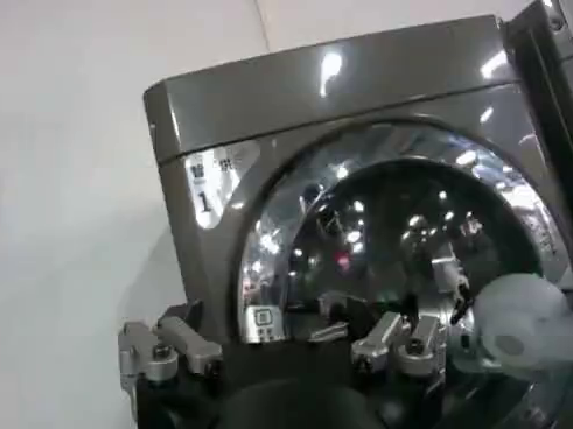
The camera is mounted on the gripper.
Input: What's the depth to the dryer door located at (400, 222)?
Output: 0.65m
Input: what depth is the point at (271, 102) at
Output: 0.61m
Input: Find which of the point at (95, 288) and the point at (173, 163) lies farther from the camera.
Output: the point at (95, 288)
